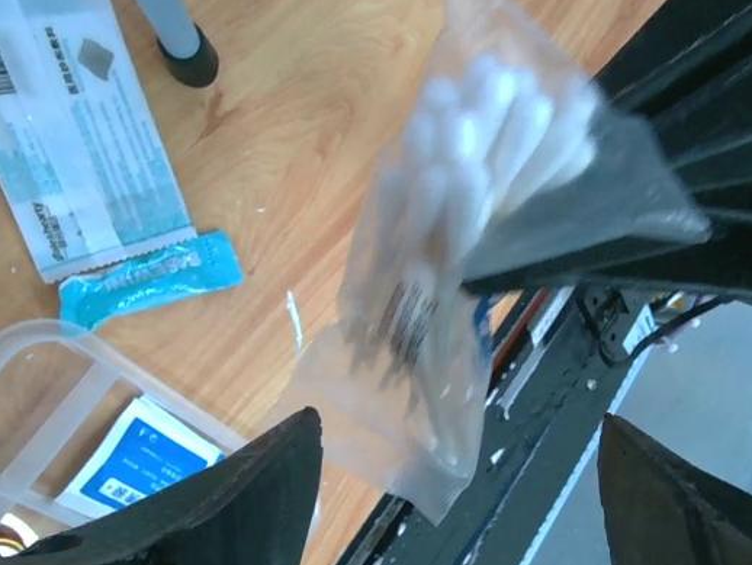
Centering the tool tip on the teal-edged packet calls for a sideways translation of eleven centimetres left.
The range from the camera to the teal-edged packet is twenty-six centimetres.
